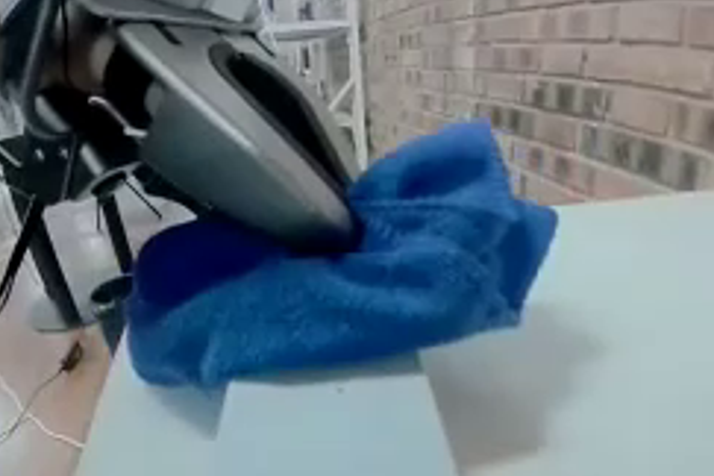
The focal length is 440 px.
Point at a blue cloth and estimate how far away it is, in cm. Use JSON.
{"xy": [451, 254], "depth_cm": 12.6}
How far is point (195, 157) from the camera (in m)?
0.130
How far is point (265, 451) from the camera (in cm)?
9.9
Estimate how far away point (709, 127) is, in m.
0.423
